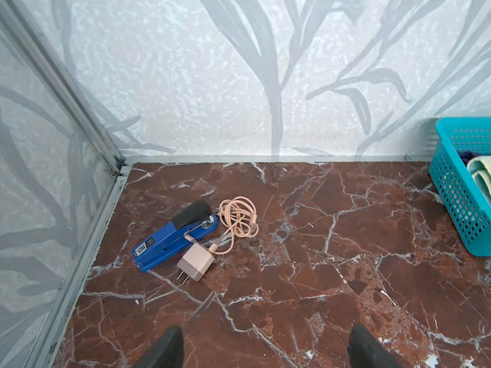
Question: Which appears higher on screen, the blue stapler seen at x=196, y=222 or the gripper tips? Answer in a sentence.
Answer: The blue stapler seen at x=196, y=222 is higher in the image.

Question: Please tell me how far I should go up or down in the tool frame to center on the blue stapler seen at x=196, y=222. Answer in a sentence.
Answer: Shift 12.2 cm down.

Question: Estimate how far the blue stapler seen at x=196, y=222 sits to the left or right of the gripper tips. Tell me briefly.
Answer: Around 11.7 cm to the left.

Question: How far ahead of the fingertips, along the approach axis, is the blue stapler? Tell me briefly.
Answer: Approx. 29.5 cm.

